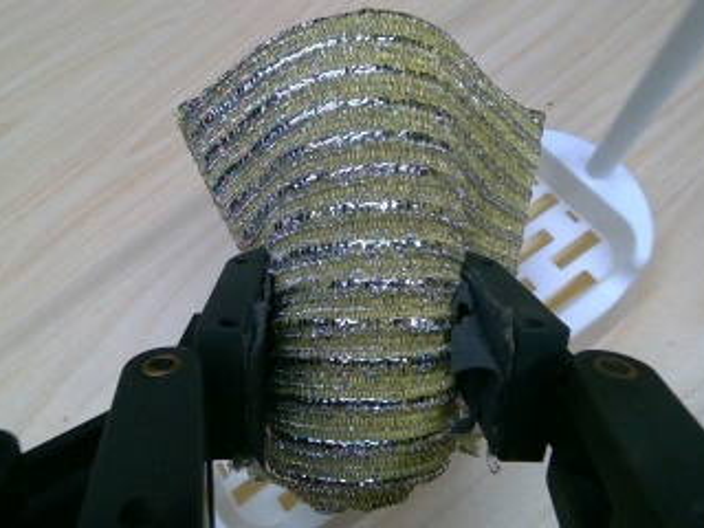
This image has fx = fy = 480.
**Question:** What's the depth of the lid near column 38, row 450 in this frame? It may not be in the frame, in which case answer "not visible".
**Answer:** not visible

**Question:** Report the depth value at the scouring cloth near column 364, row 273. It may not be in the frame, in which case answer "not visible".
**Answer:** around 3.4 in

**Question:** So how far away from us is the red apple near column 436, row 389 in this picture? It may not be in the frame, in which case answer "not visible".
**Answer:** not visible

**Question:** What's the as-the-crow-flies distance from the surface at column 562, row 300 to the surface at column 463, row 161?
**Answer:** around 3.2 in

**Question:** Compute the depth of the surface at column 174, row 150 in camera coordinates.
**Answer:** around 7.8 in

